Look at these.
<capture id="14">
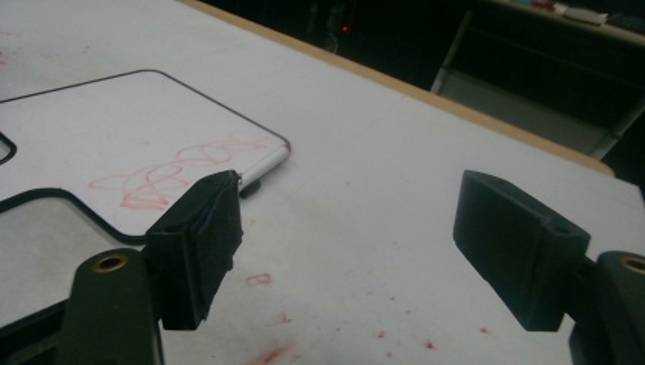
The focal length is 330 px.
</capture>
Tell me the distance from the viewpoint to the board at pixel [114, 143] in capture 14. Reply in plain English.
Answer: Looking through the camera, the board at pixel [114, 143] in capture 14 is about 257 mm away.
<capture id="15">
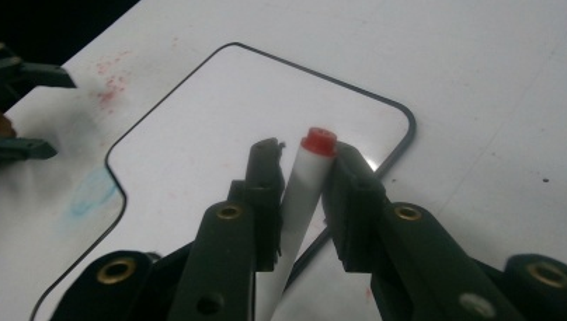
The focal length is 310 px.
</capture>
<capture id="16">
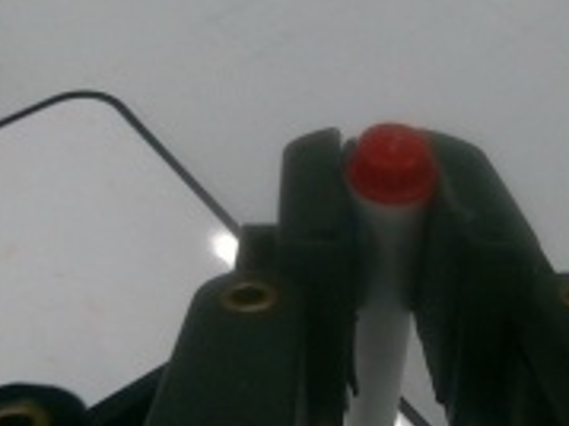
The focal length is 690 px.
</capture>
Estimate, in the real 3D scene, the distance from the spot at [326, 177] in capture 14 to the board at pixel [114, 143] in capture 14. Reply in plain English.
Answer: The distance of the spot at [326, 177] in capture 14 from the board at pixel [114, 143] in capture 14 is about 169 mm.
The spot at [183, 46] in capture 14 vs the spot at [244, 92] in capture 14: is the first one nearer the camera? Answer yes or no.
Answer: no
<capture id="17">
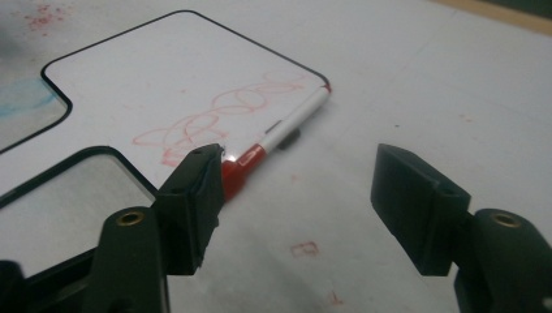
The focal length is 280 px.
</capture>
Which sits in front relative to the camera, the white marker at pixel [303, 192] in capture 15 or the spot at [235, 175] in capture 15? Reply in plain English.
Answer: In the comparison between the white marker at pixel [303, 192] in capture 15 and the spot at [235, 175] in capture 15, the closer to the camera is the white marker at pixel [303, 192] in capture 15.
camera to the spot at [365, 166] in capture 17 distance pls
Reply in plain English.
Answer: From the look of it, the spot at [365, 166] in capture 17 is 186 mm from the camera.
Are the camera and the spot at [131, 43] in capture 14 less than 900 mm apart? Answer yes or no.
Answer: yes
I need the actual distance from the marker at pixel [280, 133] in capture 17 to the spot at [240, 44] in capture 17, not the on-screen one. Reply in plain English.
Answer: The 3D distance between the marker at pixel [280, 133] in capture 17 and the spot at [240, 44] in capture 17 comes to 125 mm.
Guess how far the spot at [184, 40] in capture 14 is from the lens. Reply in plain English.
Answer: From where the picture was taken, the spot at [184, 40] in capture 14 is about 453 mm away.
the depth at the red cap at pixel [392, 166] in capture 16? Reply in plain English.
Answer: From where the picture was taken, the red cap at pixel [392, 166] in capture 16 is about 87 mm away.
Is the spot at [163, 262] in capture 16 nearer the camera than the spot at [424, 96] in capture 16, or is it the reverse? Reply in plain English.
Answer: Between the spot at [163, 262] in capture 16 and the spot at [424, 96] in capture 16, the one closer to the camera is the spot at [163, 262] in capture 16.
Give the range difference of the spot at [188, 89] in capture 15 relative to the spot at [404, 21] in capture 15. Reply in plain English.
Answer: From the viewpoint, the spot at [188, 89] in capture 15 is farther than the spot at [404, 21] in capture 15 by approximately 51 mm.
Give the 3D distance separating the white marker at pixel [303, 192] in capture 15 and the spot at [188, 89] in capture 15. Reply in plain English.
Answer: The white marker at pixel [303, 192] in capture 15 and the spot at [188, 89] in capture 15 sit about 213 mm from each other.
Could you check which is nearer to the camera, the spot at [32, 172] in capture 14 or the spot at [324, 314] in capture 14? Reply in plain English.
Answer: Comparing how far the spot at [32, 172] in capture 14 and the spot at [324, 314] in capture 14 are from the camera, the nearer is the spot at [324, 314] in capture 14.
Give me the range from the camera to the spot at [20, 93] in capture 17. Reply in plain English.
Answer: The image puts the spot at [20, 93] in capture 17 at a depth of 227 mm.
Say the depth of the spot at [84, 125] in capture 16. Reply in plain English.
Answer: The distance from the camera to the spot at [84, 125] in capture 16 comes out to 246 mm.
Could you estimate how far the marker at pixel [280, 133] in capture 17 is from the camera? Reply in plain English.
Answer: The marker at pixel [280, 133] in capture 17 lies at roughly 192 mm from the camera.
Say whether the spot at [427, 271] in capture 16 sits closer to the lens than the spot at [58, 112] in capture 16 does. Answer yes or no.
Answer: yes
